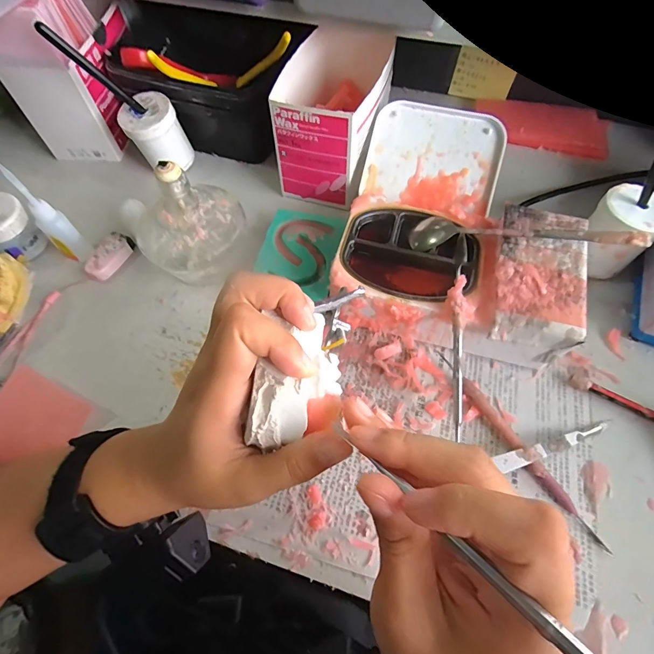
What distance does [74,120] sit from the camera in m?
0.415

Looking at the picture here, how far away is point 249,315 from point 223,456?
66 mm

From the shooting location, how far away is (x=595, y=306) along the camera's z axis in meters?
0.354

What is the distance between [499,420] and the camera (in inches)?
11.21

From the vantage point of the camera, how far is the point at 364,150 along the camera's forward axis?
1.232ft

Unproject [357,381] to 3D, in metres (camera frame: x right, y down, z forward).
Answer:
(0.026, 0.045, 0.310)

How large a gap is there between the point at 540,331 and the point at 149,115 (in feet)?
1.394

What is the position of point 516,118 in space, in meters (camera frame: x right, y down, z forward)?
(0.253, -0.277, 0.496)

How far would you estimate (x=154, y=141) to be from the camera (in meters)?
0.390

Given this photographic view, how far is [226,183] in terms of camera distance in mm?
448

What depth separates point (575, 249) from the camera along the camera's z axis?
0.294 m

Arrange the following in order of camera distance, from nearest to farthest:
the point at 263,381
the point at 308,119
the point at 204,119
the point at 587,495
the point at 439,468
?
the point at 439,468 < the point at 263,381 < the point at 587,495 < the point at 308,119 < the point at 204,119

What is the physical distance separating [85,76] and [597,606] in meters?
0.638

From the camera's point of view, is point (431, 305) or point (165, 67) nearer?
point (431, 305)

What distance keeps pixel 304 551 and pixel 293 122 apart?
0.354 m

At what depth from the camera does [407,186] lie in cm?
37.2

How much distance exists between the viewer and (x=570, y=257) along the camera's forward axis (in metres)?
0.291

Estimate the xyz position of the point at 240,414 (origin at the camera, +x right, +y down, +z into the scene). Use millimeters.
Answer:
(-39, 39, 167)

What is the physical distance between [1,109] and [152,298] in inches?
15.47

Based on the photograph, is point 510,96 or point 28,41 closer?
point 28,41

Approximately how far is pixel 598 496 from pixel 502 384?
3.90 inches

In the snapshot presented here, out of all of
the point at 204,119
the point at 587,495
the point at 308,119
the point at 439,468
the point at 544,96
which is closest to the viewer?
the point at 439,468

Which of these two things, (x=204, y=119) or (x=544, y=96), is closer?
(x=204, y=119)
